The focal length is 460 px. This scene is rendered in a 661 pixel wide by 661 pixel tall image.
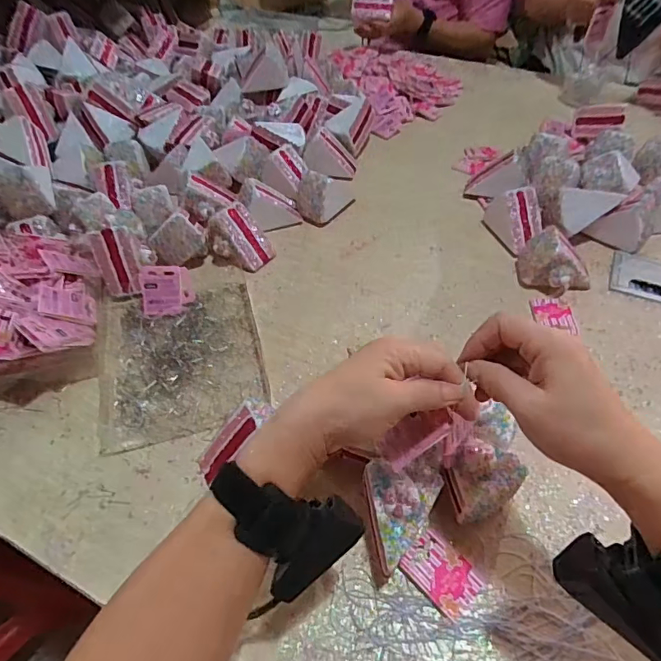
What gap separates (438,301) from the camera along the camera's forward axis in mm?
588

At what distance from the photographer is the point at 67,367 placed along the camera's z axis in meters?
0.52

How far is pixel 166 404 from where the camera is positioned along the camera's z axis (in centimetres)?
49.3

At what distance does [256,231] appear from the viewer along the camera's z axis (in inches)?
24.67

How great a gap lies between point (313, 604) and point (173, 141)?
2.208ft

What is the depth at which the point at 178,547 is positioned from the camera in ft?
0.90

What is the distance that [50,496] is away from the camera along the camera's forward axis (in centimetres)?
44.1

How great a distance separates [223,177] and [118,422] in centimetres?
39.7

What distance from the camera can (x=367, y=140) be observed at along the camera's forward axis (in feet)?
2.64

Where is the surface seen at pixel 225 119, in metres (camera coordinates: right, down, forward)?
(-0.178, -0.359, 0.791)

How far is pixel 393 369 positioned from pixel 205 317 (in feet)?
1.09

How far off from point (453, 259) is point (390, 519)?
38.1 cm

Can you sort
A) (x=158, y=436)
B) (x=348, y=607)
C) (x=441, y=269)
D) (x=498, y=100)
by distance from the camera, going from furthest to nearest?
(x=498, y=100), (x=441, y=269), (x=158, y=436), (x=348, y=607)

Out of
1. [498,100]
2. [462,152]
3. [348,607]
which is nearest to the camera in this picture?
[348,607]

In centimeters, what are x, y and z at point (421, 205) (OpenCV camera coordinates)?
(13.9, -19.1, 71.1)

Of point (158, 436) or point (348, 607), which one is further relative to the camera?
point (158, 436)

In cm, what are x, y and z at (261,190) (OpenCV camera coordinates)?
(-9.7, -19.5, 64.7)

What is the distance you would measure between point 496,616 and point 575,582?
0.13m

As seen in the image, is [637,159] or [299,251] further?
[637,159]

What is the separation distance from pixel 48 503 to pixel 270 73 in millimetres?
720

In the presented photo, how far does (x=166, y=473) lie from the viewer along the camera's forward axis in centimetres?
45.3

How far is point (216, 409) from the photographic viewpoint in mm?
498

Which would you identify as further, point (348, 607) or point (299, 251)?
point (299, 251)
